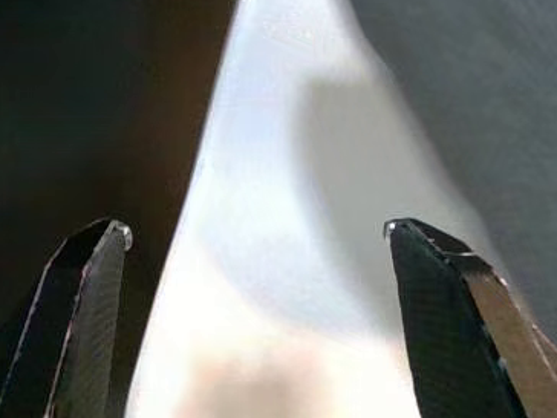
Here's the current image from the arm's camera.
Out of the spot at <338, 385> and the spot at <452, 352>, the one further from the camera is the spot at <338, 385>.
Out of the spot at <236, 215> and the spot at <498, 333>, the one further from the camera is the spot at <236, 215>.
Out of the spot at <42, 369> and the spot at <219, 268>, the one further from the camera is the spot at <219, 268>.
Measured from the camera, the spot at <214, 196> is 534 millimetres away.
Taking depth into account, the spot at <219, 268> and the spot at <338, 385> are 131 millimetres apart.
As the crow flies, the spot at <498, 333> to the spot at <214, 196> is 461 millimetres.
